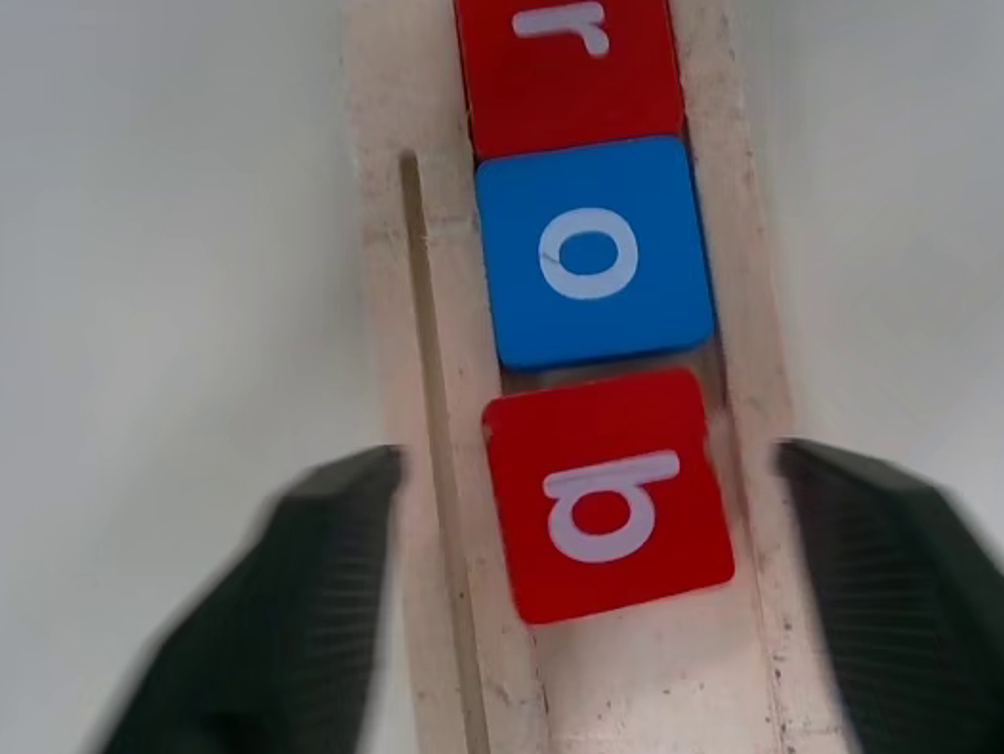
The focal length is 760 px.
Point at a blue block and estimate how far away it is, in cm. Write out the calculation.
Pixel: (590, 228)
Edges: (487, 268), (701, 238)
Size in pixels = sqrt((701 - 487)**2 + (268 - 238)**2) = 216 px
Actual size ~ 3.1 cm
Depth = focal length * actual size / size in pixels = 760 * 3.1 / 216 = 10.9 cm
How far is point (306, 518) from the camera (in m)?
0.076
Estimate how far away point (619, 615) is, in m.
0.108
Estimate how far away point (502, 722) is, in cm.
10.6
